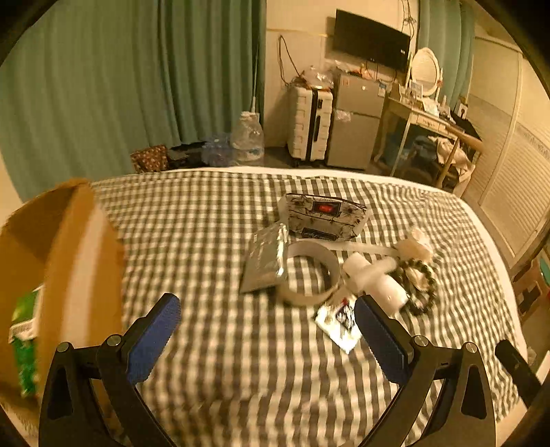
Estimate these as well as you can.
Estimate how far from the lens the small printed card is. Answer in metres.
Answer: 0.23 meters
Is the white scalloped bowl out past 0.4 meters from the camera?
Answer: no white scalloped bowl in view
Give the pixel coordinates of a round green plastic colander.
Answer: round green plastic colander not found
